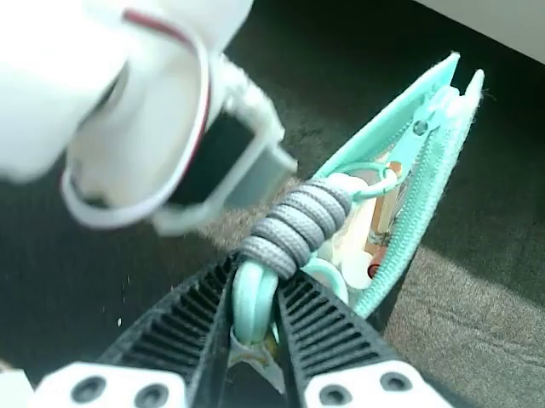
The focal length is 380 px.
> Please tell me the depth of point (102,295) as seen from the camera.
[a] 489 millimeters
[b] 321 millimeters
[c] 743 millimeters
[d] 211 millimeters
b
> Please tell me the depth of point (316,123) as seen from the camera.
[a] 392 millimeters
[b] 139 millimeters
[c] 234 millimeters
a
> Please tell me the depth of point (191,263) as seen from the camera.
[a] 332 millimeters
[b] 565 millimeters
a
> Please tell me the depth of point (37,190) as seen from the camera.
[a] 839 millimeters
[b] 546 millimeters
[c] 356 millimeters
c
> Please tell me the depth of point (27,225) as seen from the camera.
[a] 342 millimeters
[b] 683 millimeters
a
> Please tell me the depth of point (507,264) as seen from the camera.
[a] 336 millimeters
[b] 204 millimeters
a
